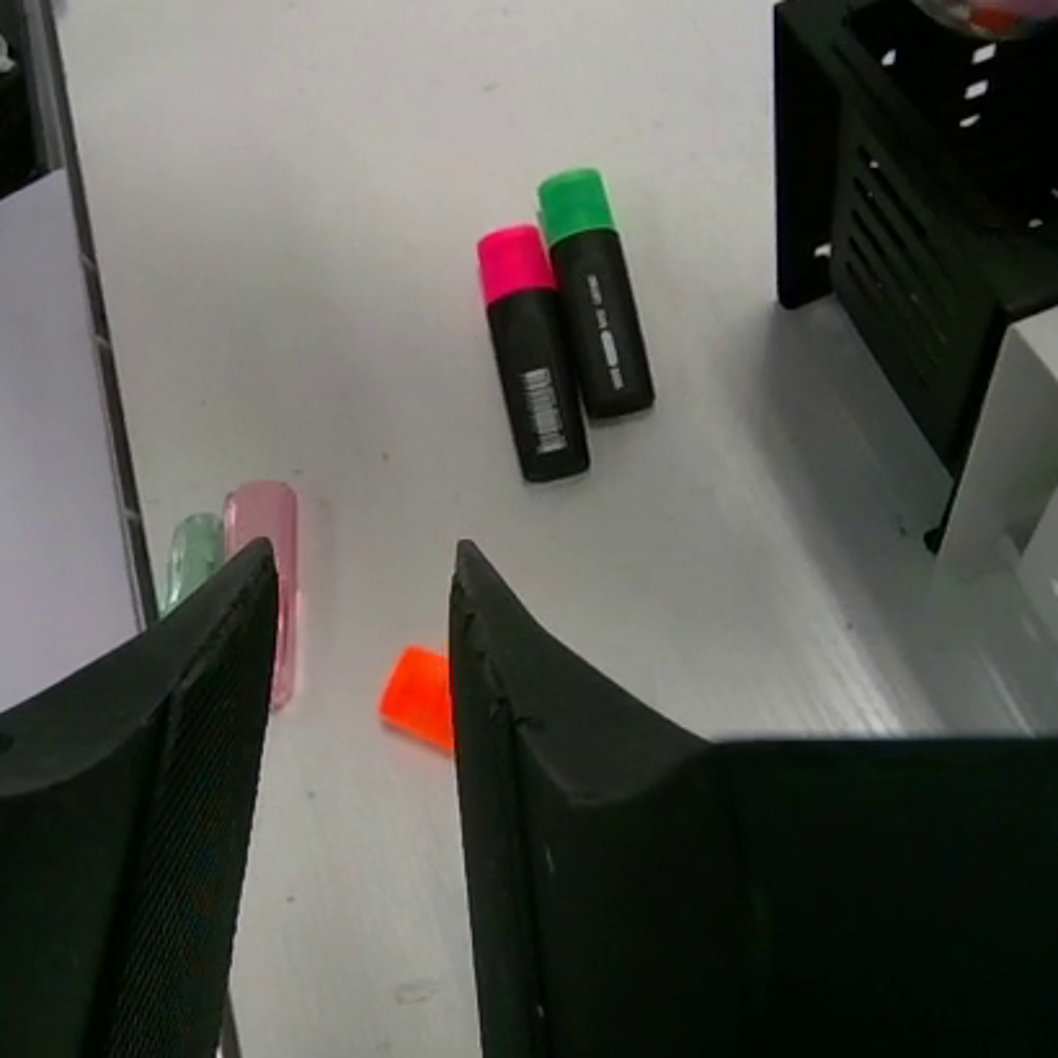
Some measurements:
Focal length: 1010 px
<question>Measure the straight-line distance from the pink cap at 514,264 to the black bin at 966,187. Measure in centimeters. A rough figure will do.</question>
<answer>~19 cm.</answer>
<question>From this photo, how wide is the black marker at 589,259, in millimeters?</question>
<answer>~25 mm.</answer>
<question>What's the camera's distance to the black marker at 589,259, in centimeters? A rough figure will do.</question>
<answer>~38 cm.</answer>
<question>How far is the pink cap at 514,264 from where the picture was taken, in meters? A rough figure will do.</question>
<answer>~0.38 m.</answer>
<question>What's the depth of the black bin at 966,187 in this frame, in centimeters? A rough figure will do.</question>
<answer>~21 cm.</answer>
